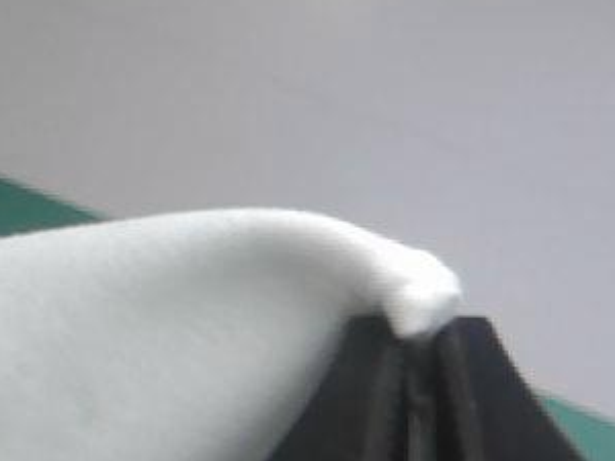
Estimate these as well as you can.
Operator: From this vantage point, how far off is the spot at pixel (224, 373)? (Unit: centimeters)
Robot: roughly 13.1 cm
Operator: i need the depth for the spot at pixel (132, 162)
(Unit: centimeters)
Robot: roughly 238.2 cm
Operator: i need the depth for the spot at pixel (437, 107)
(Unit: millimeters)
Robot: roughly 2913 mm
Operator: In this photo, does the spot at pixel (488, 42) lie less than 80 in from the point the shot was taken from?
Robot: nope
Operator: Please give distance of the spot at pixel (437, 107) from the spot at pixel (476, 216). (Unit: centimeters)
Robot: roughly 51.8 cm
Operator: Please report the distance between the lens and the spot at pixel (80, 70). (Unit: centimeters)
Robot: roughly 265.6 cm
